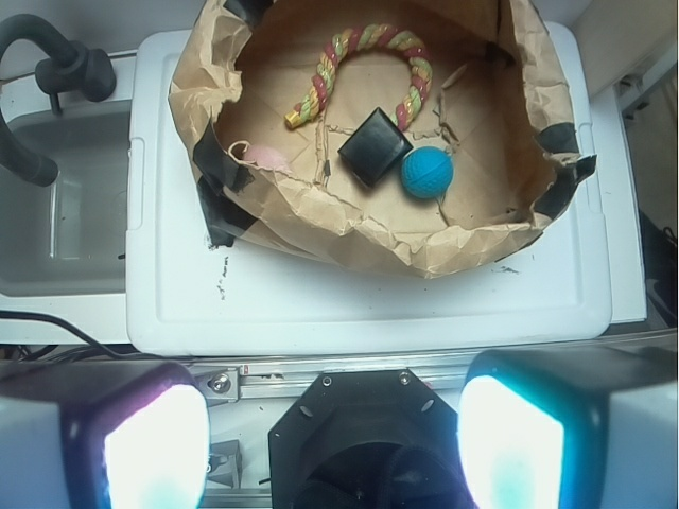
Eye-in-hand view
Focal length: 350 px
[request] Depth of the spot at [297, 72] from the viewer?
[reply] 30.7 centimeters, roughly.
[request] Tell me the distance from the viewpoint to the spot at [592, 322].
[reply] The camera is 28.8 centimeters from the spot at [592, 322].
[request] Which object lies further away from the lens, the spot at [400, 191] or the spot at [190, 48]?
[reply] The spot at [400, 191].
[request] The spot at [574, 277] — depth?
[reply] I'd estimate 29.3 centimeters.
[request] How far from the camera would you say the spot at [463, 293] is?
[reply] It's roughly 29.3 centimeters from the lens.
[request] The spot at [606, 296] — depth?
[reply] Roughly 29.0 centimeters.
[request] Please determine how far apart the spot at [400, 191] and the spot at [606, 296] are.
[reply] I get 20.4 centimeters.
